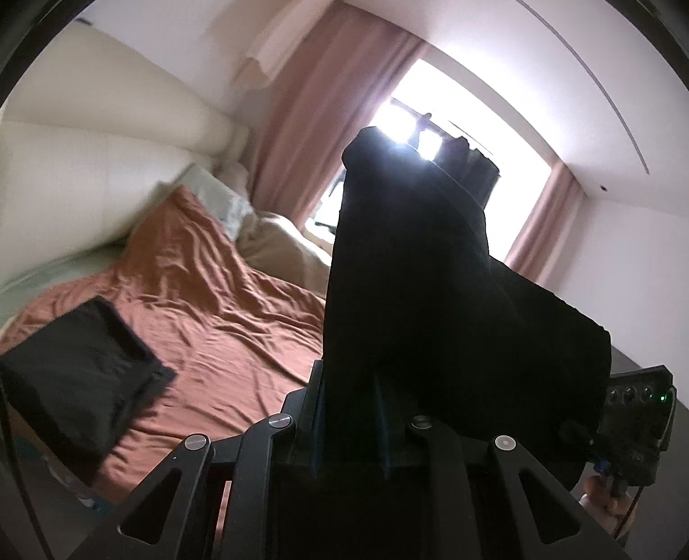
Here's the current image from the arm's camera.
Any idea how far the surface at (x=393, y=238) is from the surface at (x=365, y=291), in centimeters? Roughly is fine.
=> 2 cm
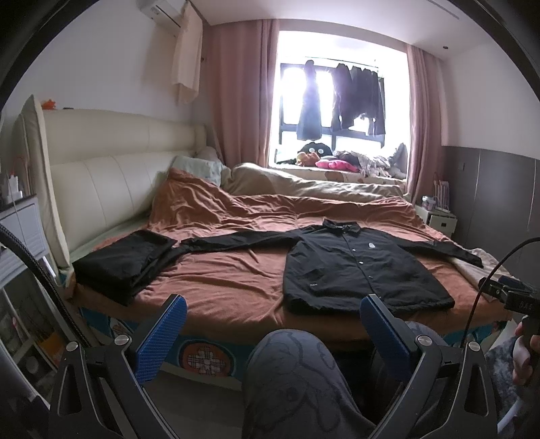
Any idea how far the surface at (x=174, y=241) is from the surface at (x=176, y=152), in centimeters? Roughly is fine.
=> 110 cm
